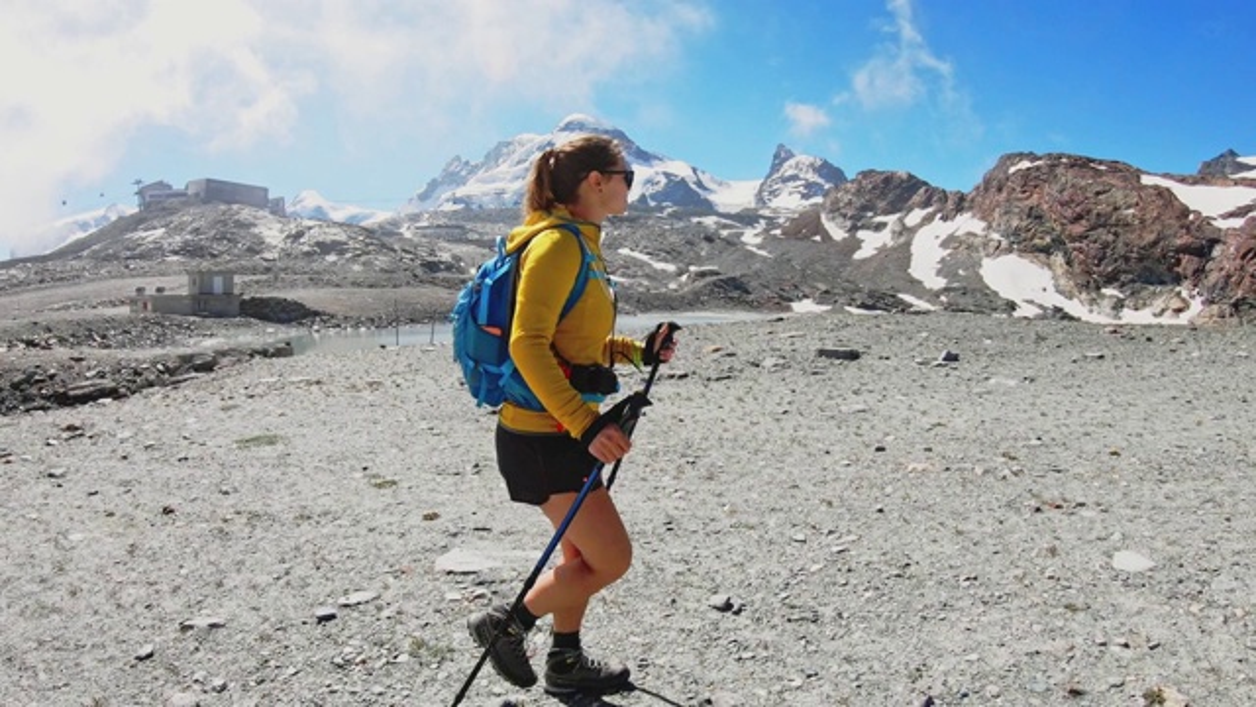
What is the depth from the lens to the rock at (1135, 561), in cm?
604.7
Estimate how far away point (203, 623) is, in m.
5.543
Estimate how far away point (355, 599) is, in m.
5.895
